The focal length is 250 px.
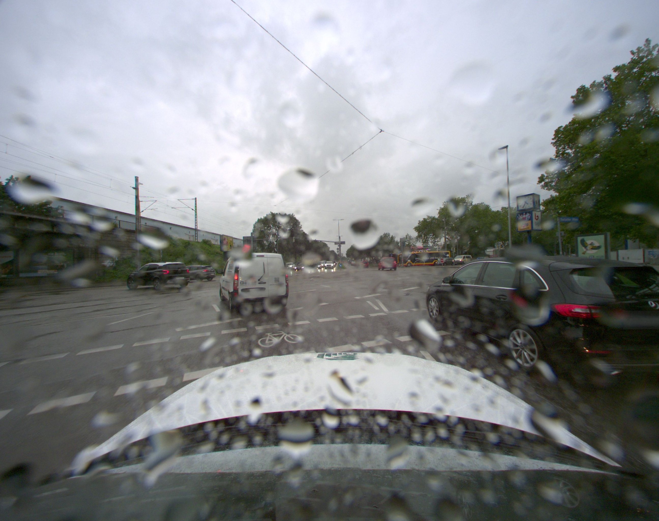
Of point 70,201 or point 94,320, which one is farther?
point 70,201

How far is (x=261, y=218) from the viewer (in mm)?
58334

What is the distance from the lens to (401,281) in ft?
49.6

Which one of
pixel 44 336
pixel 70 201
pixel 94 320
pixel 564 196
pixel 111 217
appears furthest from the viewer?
pixel 111 217

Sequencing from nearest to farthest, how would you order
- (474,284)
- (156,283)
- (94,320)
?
(474,284), (94,320), (156,283)

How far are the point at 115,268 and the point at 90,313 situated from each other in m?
27.8

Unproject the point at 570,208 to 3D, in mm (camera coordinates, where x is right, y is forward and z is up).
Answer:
(20422, 21334, 4303)

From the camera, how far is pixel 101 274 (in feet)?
91.3

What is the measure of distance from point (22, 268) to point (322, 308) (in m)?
34.1

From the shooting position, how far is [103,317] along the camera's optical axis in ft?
24.6

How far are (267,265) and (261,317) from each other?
1.45 m

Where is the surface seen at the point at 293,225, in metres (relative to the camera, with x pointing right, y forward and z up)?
(-9.18, 55.44, 7.39)

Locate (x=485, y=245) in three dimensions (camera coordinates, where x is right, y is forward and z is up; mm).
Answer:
(43467, 70699, 3871)

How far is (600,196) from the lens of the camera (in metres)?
20.9

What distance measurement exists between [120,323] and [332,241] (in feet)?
136

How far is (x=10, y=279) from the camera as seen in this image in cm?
2365

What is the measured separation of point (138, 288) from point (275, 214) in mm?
41699

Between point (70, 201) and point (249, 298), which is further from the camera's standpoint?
point (70, 201)

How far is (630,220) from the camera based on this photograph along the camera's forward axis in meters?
22.5

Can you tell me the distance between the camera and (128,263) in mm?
30289

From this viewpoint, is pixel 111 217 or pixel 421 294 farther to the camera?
pixel 111 217

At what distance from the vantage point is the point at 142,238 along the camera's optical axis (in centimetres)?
3394

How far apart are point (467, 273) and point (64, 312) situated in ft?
41.7
